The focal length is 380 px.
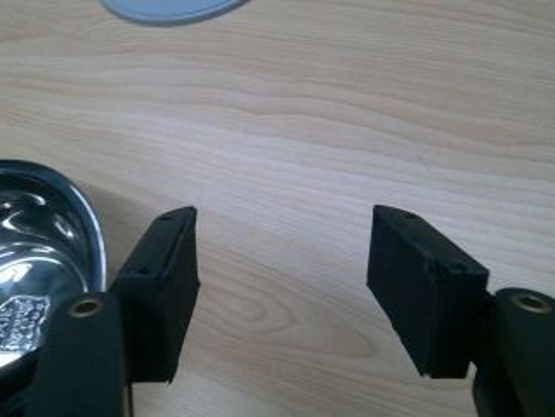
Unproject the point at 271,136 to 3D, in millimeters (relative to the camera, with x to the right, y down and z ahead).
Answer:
(-4, -42, 222)

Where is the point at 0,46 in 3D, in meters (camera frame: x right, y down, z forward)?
(-0.219, -0.128, 0.281)

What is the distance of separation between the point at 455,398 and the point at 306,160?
5.15 inches

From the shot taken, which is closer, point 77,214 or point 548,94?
point 77,214

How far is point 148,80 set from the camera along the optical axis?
9.84 inches

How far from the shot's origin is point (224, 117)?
23.1cm

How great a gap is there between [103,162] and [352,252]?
0.510 ft

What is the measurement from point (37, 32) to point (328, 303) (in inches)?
11.91

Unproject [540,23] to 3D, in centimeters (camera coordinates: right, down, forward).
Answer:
(16.5, -11.7, 24.8)

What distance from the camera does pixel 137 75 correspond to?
0.25 metres

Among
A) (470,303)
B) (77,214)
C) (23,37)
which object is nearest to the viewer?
(470,303)

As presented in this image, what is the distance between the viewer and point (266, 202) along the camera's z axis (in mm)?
203

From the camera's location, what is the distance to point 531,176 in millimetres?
201

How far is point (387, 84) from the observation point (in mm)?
234

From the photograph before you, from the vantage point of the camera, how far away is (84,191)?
216 mm

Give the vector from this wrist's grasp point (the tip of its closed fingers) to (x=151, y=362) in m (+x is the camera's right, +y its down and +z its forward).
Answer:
(-0.026, 0.024, -0.041)

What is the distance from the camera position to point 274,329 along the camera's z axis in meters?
0.17

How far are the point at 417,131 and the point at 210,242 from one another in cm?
13.0

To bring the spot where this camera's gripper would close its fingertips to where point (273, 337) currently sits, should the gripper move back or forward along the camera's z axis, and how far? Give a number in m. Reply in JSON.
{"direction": "forward", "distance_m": 0.060}

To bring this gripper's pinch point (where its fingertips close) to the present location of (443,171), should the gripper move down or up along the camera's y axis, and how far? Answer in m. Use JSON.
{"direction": "up", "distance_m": 0.026}

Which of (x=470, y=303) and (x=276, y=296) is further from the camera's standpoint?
(x=276, y=296)

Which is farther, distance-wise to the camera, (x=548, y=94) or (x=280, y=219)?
(x=548, y=94)

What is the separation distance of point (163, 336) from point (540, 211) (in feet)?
0.64

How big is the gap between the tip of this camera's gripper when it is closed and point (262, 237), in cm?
8.3

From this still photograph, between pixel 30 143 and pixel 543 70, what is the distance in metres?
0.32

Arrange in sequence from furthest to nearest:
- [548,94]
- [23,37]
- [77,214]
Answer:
[23,37] > [548,94] > [77,214]

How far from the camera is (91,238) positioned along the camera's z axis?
151mm
